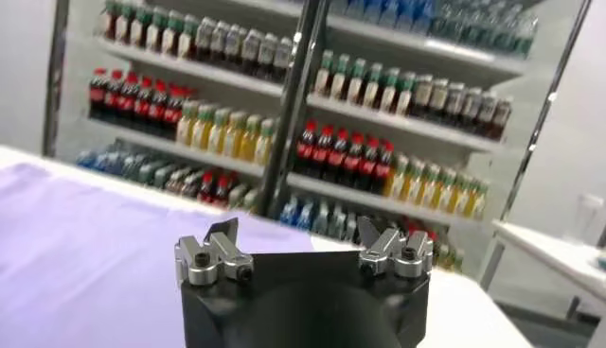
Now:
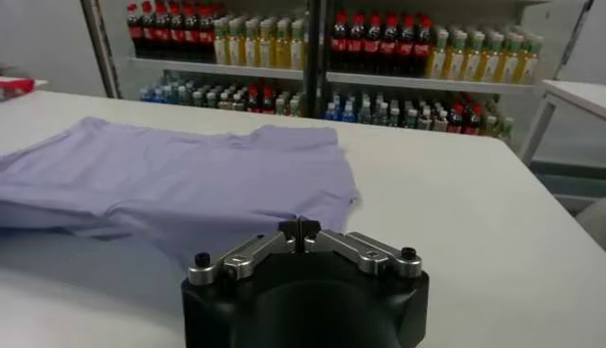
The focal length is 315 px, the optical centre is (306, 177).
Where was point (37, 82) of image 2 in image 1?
out of view
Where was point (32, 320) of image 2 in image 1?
out of view
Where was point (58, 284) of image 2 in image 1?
out of view
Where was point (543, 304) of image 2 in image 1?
out of view
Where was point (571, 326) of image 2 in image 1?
out of view
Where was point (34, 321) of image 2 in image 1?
out of view
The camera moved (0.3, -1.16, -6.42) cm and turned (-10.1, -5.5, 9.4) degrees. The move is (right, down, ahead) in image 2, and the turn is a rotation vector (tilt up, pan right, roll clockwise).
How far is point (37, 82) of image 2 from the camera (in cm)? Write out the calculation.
In image 1: out of view, so can't triangulate
Estimated depth: about 91.4 cm
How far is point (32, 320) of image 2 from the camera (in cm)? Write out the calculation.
In image 1: out of view, so can't triangulate
Estimated depth: about 27.2 cm
